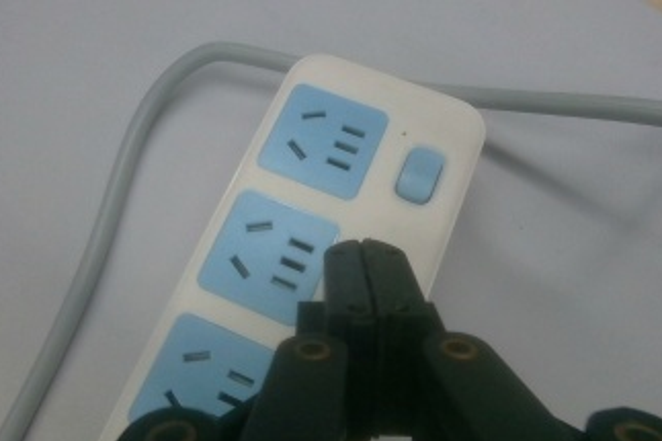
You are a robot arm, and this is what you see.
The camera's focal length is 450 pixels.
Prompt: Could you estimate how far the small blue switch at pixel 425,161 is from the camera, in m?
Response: Looks like 0.142 meters.

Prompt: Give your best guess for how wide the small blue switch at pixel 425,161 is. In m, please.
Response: That'd be about 0.012 meters.

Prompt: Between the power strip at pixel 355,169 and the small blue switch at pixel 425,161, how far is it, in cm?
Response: 2.2 centimeters

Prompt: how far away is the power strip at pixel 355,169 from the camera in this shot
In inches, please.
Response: Maybe 5.6 inches.

